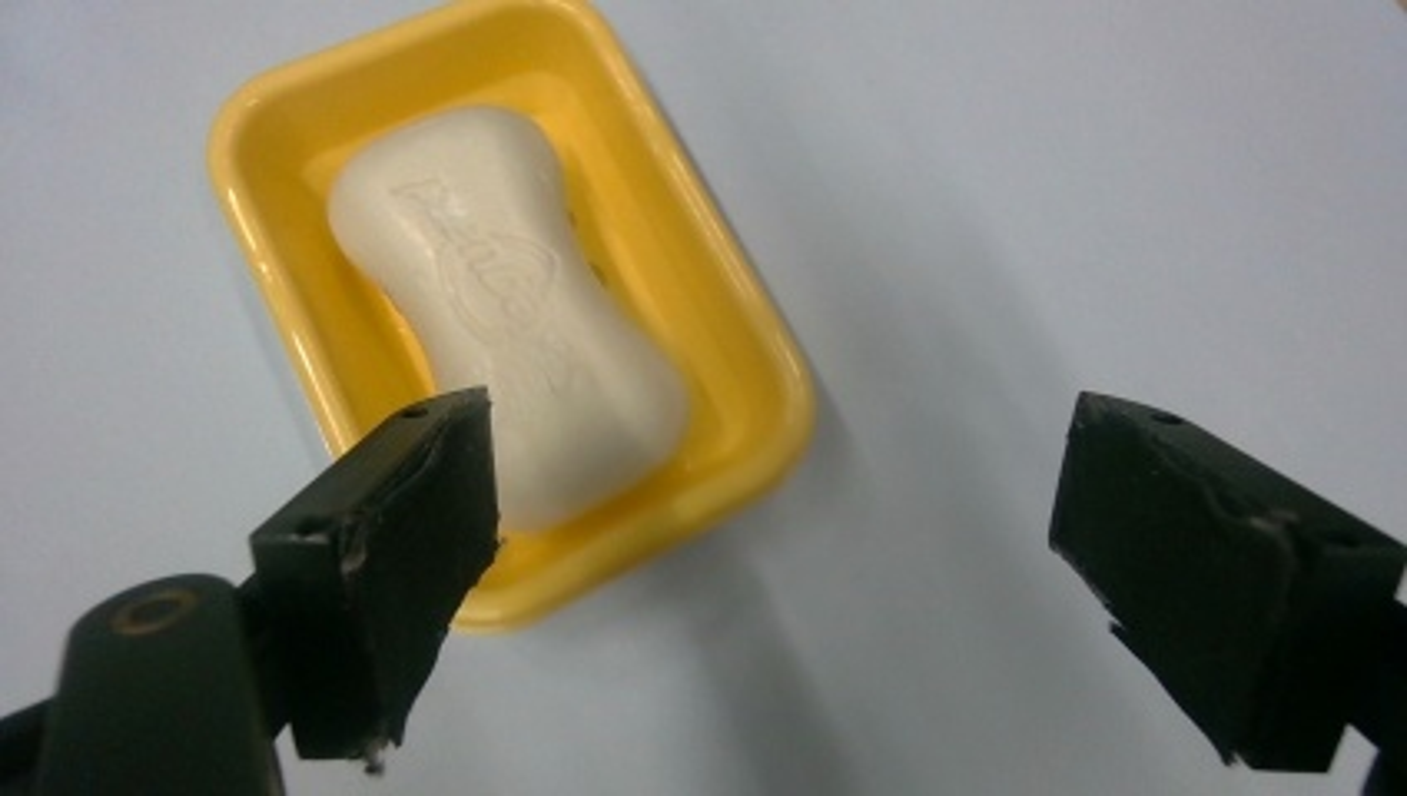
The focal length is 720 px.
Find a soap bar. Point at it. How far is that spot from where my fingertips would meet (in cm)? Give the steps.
Where the fingertips would meet: pixel (759, 439), depth ~ 11.2 cm
Soap bar: pixel (446, 203), depth ~ 14.6 cm
Forward = object depth - fingertip depth = 14.6 - 11.2 = 3.4 cm
Right of the fingertips ~ -6.1 cm
Down from the fingertips ~ -4.6 cm
Total distance = sqrt(forward**2 + right**2 + down**2) = sqrt(3.4**2 + (-6.1)**2 + (-4.6)**2) = 8.4 cm
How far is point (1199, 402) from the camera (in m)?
0.20
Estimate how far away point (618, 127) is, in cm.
17.0
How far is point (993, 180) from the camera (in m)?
0.21
